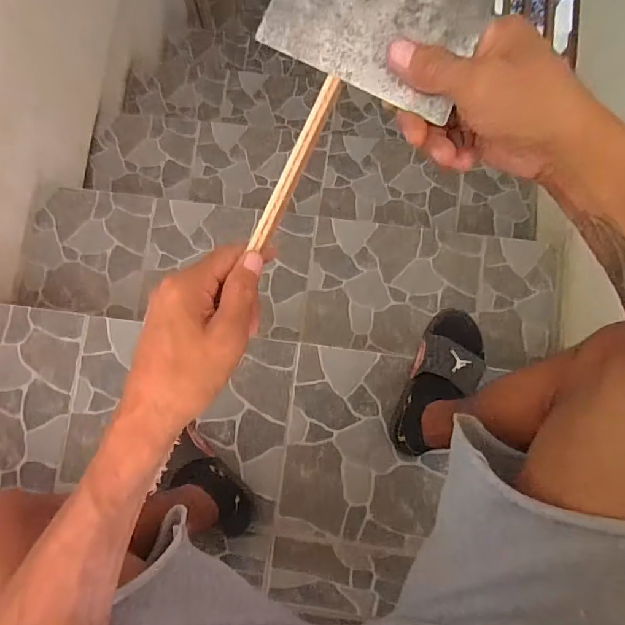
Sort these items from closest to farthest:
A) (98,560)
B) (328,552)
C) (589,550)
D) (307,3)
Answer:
1. (98,560)
2. (307,3)
3. (589,550)
4. (328,552)

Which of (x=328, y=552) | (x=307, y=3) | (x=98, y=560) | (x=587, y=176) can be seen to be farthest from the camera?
(x=328, y=552)

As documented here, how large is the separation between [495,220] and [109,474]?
1183mm

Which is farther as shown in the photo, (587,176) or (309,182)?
(309,182)

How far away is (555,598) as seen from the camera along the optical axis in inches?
13.43

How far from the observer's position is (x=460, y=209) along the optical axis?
3.999 ft

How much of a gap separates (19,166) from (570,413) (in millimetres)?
1047

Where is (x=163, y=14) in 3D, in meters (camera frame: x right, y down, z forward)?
(-0.585, -1.153, 1.644)

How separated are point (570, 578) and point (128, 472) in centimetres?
33.0

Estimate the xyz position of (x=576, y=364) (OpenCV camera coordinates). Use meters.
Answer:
(0.212, 0.043, 0.367)

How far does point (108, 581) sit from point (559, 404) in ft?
1.17

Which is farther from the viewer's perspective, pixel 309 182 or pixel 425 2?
pixel 309 182

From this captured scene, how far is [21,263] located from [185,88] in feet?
2.87

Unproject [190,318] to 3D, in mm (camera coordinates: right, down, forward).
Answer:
(-72, 4, 246)

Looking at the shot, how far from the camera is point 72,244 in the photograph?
38.51 inches

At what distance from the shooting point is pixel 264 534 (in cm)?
70.7

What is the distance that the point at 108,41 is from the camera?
118.1 centimetres

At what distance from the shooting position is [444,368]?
2.282ft

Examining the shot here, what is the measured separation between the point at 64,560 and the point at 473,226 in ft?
3.93

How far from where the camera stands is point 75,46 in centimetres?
103.0

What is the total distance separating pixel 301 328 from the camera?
984mm

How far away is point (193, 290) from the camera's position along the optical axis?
25.5 cm

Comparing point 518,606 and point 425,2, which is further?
point 518,606
